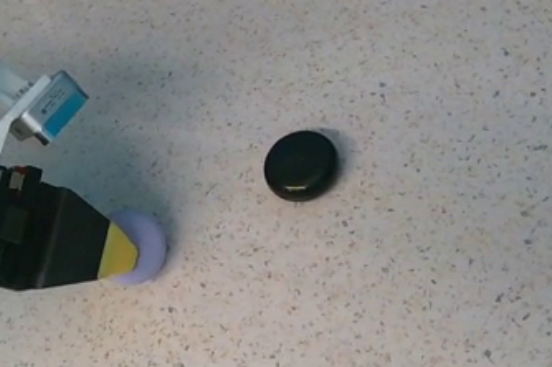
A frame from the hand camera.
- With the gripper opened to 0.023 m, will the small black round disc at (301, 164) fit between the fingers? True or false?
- False
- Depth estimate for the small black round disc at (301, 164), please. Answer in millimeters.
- 412 mm
